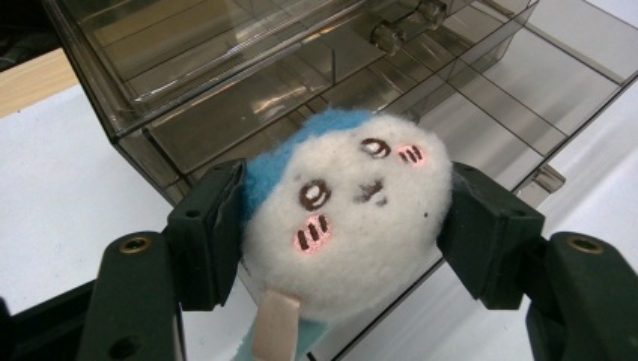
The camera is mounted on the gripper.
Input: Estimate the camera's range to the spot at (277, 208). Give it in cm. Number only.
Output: 8.5
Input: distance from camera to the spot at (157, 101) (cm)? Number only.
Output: 9.6
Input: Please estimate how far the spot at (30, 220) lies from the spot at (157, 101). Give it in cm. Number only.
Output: 17.0
